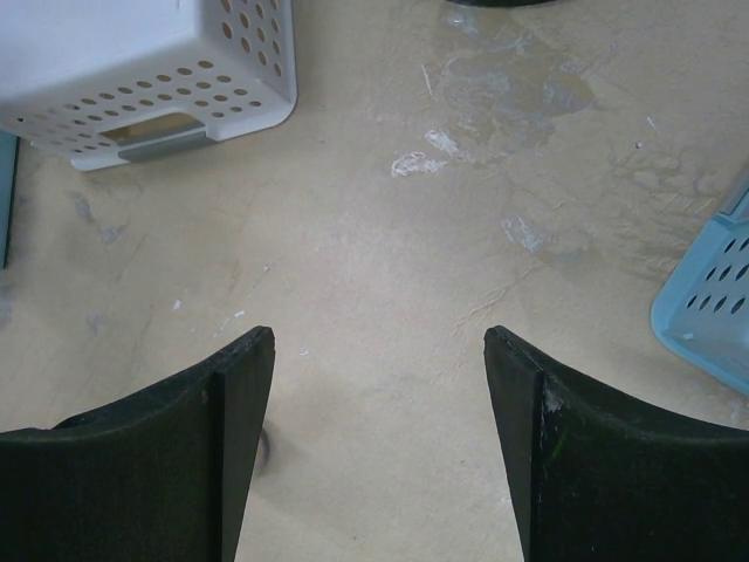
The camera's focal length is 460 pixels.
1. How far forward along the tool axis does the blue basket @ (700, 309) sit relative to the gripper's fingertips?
0.035 m
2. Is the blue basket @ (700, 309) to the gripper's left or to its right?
Right
